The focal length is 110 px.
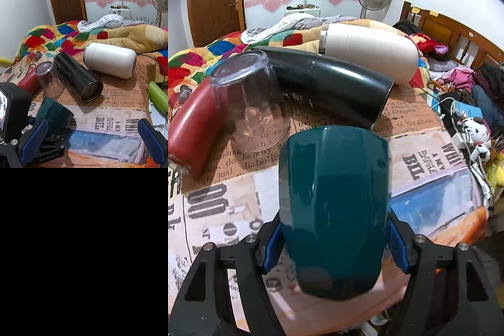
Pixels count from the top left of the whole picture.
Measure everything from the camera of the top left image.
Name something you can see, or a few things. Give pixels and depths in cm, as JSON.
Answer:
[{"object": "green bottle", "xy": [161, 100], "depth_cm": 34.5}]

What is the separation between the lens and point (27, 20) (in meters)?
1.61

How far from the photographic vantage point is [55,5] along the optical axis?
216.9 cm

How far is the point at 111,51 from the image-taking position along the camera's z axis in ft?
0.84

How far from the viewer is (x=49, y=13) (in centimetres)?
229.6

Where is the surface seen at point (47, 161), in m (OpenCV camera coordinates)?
(-0.057, 0.112, 0.121)

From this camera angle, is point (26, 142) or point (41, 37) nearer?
point (26, 142)

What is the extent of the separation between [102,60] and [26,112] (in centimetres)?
21.8

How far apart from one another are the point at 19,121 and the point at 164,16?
2320 millimetres

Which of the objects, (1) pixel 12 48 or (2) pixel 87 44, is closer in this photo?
(2) pixel 87 44

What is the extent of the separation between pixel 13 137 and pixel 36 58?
0.56 metres

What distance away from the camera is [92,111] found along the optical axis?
0.797ft

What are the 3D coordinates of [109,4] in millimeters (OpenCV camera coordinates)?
(431, -1479, 1555)

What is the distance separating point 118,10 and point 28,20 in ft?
5.36

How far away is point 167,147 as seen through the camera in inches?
2.01

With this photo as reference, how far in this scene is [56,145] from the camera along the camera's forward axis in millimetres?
149

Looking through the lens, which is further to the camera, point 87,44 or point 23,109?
point 87,44

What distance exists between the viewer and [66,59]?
0.30m
